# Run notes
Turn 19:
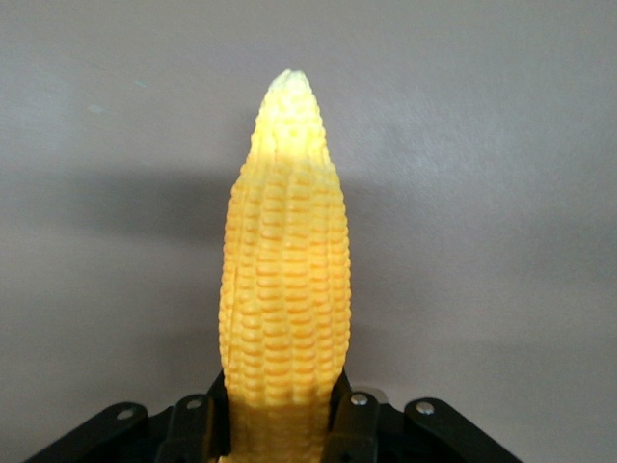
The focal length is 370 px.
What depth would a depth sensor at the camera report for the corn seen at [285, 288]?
about 11.6 centimetres
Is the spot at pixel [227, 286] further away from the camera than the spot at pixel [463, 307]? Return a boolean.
false
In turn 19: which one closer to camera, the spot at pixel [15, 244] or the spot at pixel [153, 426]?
the spot at pixel [153, 426]
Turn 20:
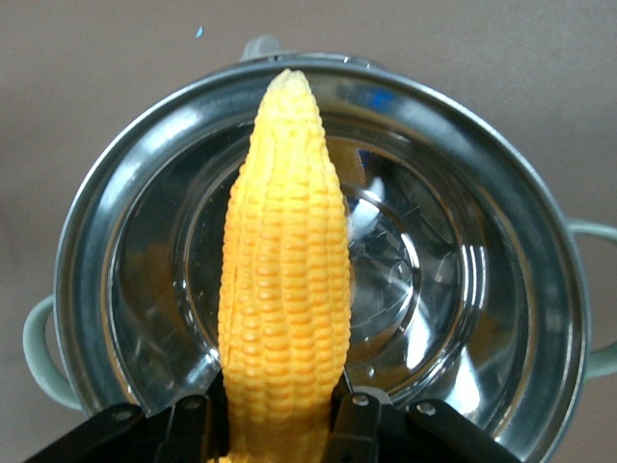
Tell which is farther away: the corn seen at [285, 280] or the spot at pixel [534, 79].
the spot at pixel [534, 79]
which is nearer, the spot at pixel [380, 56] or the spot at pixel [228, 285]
the spot at pixel [228, 285]
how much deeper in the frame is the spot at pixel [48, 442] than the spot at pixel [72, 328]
about 18.6 centimetres
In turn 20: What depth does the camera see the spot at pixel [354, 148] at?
about 19.4 centimetres
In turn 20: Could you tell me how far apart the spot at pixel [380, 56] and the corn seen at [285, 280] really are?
about 20.5 centimetres
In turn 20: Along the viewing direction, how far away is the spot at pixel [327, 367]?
about 12.5 centimetres
